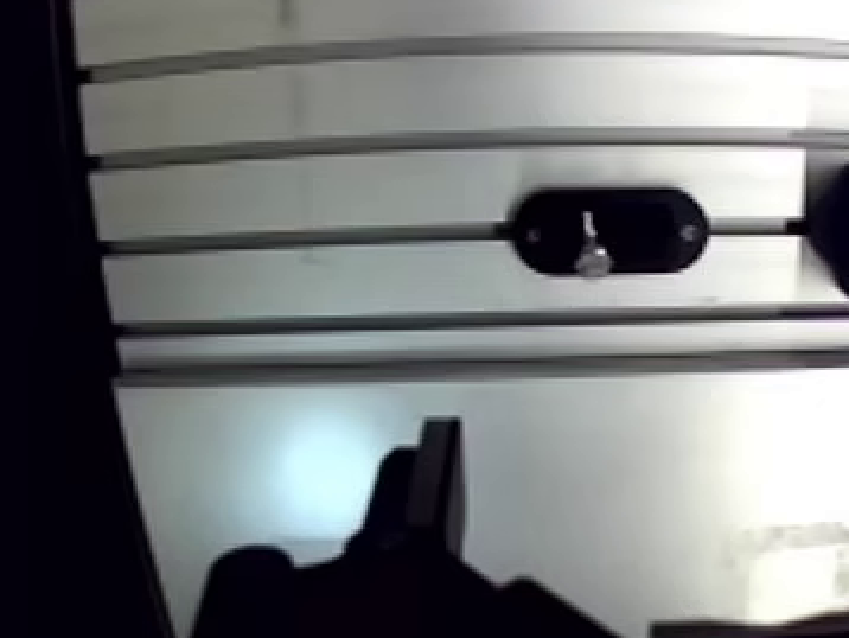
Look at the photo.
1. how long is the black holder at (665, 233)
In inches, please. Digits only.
4.4
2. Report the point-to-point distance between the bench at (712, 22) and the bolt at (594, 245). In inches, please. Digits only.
5.3
